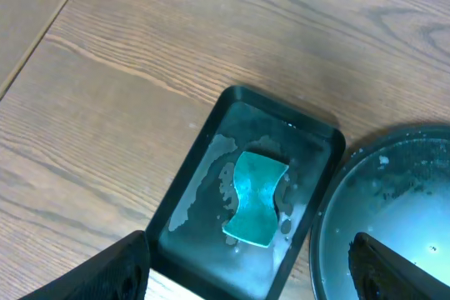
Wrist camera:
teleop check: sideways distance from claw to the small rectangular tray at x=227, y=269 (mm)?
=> left 29 mm
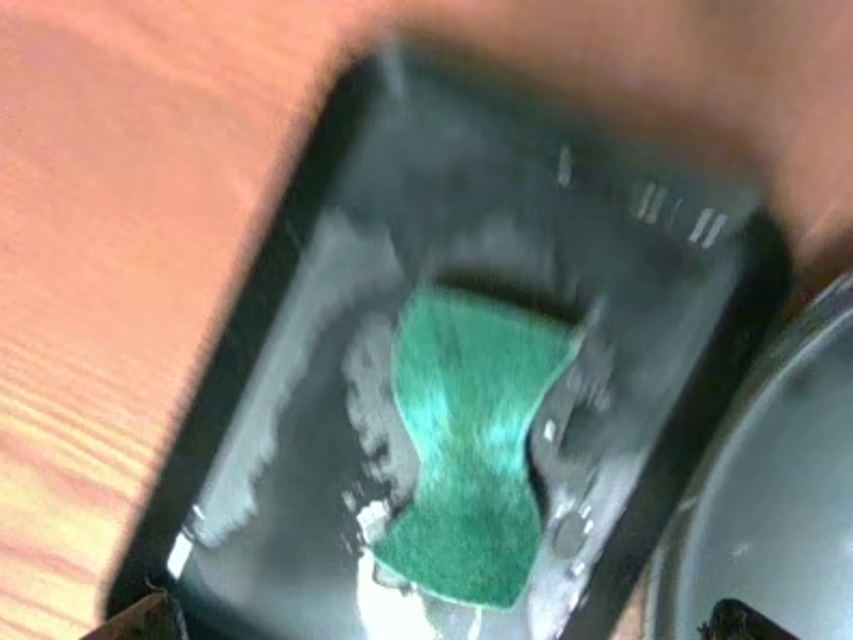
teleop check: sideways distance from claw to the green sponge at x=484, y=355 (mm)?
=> right 16 mm
